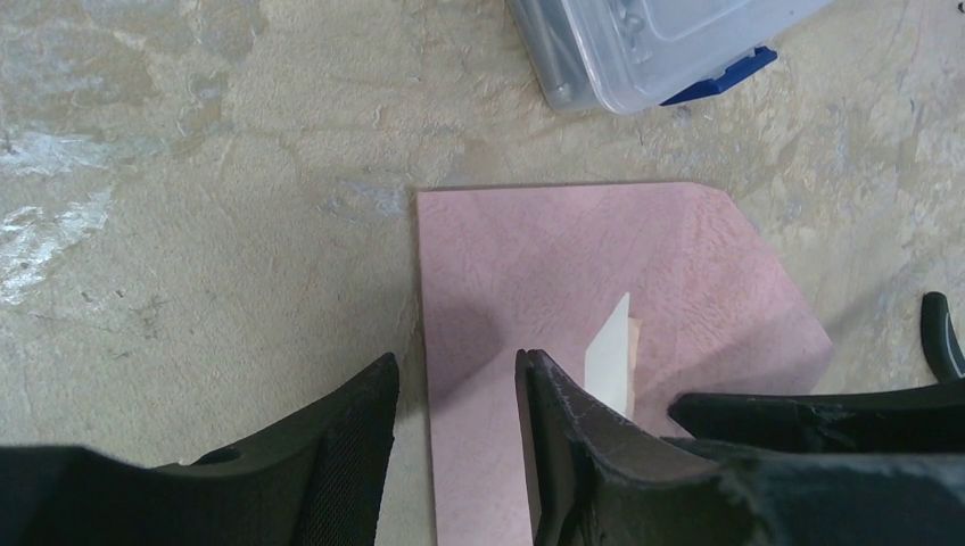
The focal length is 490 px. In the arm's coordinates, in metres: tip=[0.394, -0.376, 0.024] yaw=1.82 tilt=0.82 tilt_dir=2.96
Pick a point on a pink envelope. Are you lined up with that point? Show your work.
Pink envelope: at (534, 253)
Where the gripper would land if lowered straight down: (450, 348)
Gap right in the picture ≈ 0.029 m
Gap up in the picture ≈ 0.031 m
Picture right, in the arm's axes = (cos(yaw), sin(yaw)) = (cos(1.82), sin(1.82)) = (-0.247, 0.969)
Picture up, in the arm's axes = (-sin(yaw), cos(yaw)) = (-0.969, -0.247)
Move = gap right · picture right + gap up · picture up = 0.029 · (-0.247, 0.969) + 0.031 · (-0.969, -0.247) = (-0.037, 0.020) m
Target = tip + move = (0.394, -0.376) + (-0.037, 0.020) = (0.357, -0.356) m
Distance to move = √((-0.037)² + 0.020²) = 0.042 m
Lined up (within 0.02 m)? 0.042 ≥ 0.02, so no
